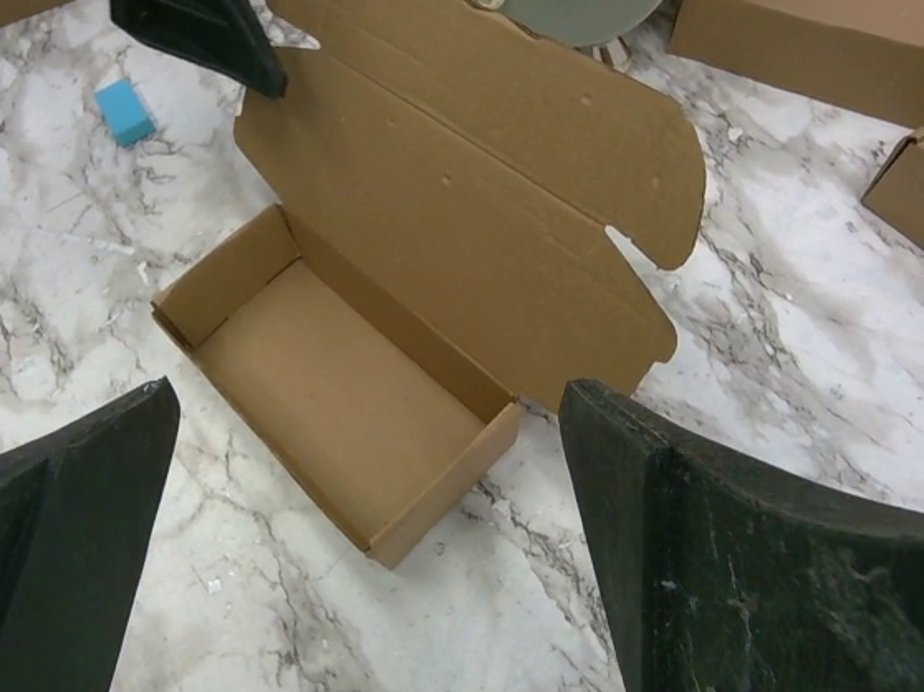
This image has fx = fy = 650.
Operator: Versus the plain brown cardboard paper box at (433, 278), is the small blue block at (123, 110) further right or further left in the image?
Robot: left
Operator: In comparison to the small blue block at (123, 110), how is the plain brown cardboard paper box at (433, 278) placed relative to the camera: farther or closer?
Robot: closer
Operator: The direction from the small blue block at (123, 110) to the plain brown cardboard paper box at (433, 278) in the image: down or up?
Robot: down
